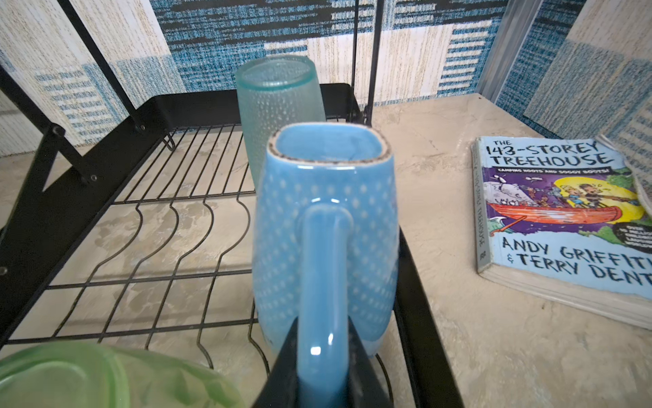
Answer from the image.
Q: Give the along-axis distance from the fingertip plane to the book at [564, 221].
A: 11.8 cm
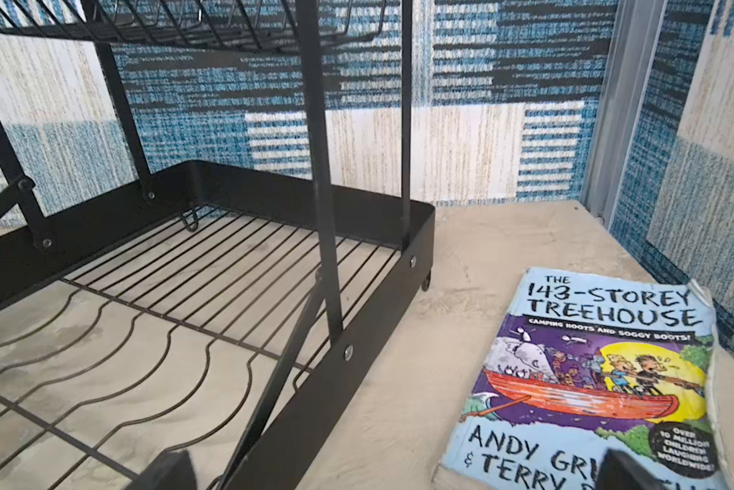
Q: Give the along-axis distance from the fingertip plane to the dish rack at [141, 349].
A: 18.1 cm
